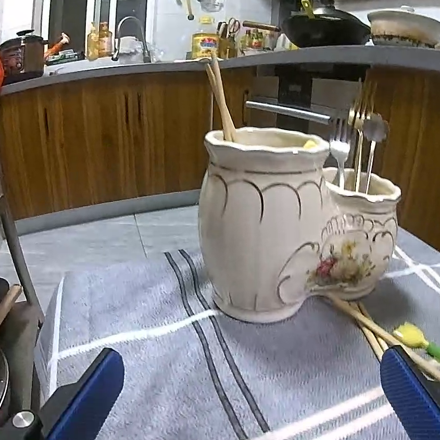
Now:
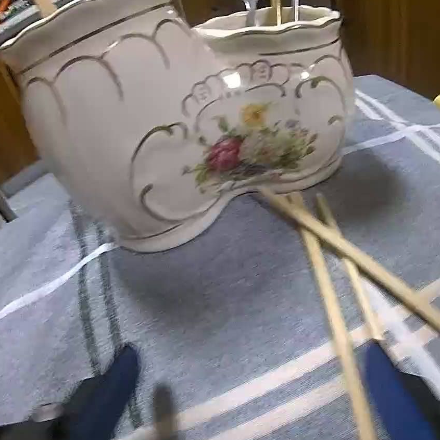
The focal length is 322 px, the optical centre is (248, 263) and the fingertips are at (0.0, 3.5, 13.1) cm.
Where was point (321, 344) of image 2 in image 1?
[377, 386]
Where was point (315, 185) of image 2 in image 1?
[359, 298]
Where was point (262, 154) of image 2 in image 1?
[342, 272]
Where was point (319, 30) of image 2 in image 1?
[391, 203]
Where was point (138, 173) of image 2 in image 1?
[286, 267]
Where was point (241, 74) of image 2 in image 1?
[347, 220]
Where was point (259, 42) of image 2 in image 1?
[361, 204]
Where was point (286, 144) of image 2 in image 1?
[357, 268]
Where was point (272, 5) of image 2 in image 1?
[354, 169]
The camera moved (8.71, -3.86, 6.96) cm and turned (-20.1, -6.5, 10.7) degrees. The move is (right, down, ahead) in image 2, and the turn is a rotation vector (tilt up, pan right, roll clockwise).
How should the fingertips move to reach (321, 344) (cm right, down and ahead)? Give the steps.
Same point in image 1: (377, 386)
Lens distortion: too large to triangulate
Depth by eye ≈ 12.6 cm
Right of the camera ≈ 3.0 cm
Down from the camera ≈ 3.3 cm
From the fingertips = (right, down, depth) - fingertips = (3.0, 3.3, 12.6) - (0.0, 3.5, 13.1) = (3.0, -0.2, -0.5) cm
Between the fingers? maybe
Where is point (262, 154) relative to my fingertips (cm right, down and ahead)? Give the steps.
Same point in image 1: (342, 272)
Lens distortion: small
Corrected for the turn = (342, 272) rotated by (20.1, 6.5, -10.7) degrees = (380, 130)
Parallax in x = 380 - 262 = 118 px
Pixels from centre = 380 - 248 = 132 px
Depth = (focal length * move right - pixels from centre * move ahead) / parallax = (322 * 8.71 - 132 * 6.96) / 118 = (2804.62 - 918.72) / 118 = 1885.9 / 118 = 16.0 cm
Right of the camera ≈ 0.7 cm
Down from the camera ≈ -5.6 cm
From the fingertips = (right, down, depth) - fingertips = (0.7, -5.6, 16.0) - (0.0, 3.5, 13.1) = (0.7, -9.1, 2.9) cm
Between the fingers? no
